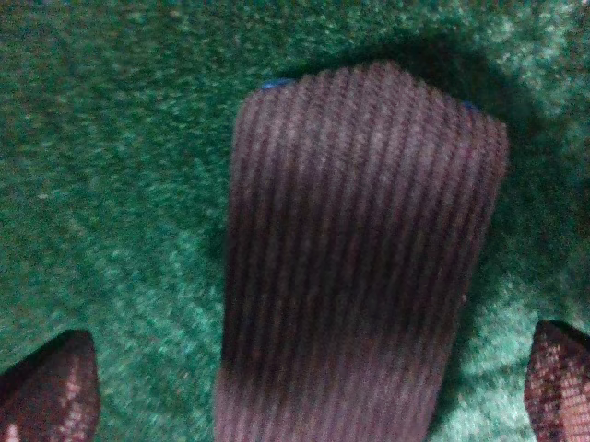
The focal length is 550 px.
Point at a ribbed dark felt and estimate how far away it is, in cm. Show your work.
Pixel: (367, 175)
Edge pixels: (228, 246), (473, 264)
Span in the image = √((473 - 228)² + (264 - 246)²) = 246 px
True span ≈ 5.3 cm
Depth = focal length · true span / span in the image = 550 · 5.3 / 246 = 11.8 cm
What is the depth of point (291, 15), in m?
0.126
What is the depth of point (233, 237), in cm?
12.2
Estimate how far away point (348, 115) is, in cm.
10.8
